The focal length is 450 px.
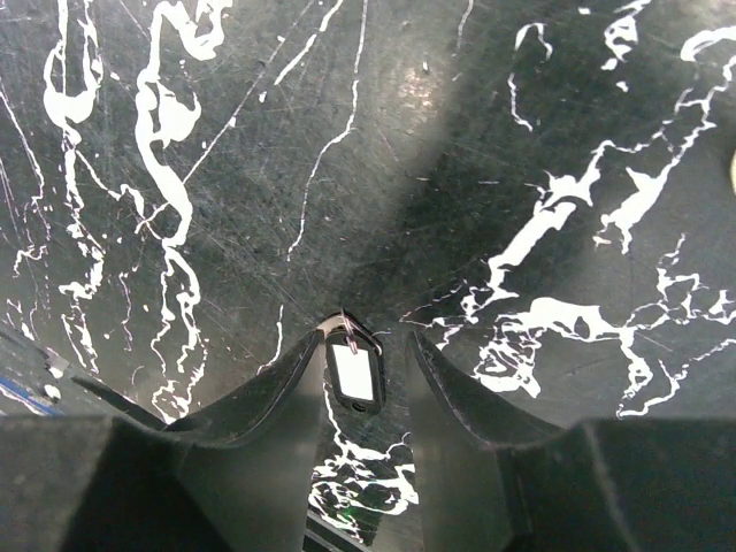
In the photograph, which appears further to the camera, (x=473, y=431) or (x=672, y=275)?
(x=672, y=275)

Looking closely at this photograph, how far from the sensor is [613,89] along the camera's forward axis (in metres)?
0.097

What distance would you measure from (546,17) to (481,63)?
0.052ft

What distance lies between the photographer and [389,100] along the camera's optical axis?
0.117 meters

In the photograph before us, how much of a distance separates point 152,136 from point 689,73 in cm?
15.2

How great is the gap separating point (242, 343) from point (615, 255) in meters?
0.150

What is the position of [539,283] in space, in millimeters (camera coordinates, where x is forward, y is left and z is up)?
(130, -50, -1)

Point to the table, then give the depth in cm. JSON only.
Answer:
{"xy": [518, 173], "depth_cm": 11.5}

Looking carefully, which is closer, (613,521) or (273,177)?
(613,521)

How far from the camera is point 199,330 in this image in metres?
0.206

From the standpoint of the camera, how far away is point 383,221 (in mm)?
138

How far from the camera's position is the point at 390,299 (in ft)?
0.506

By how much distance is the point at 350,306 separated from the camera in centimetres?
16.3

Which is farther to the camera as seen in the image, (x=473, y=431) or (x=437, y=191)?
(x=437, y=191)

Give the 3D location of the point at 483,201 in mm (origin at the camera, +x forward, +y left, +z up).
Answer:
(123, -31, 21)

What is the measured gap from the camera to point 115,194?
0.576ft

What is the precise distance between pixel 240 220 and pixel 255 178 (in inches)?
0.75

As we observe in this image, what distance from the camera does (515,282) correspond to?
0.436ft

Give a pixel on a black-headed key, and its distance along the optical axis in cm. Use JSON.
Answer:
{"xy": [353, 375], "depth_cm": 17.8}
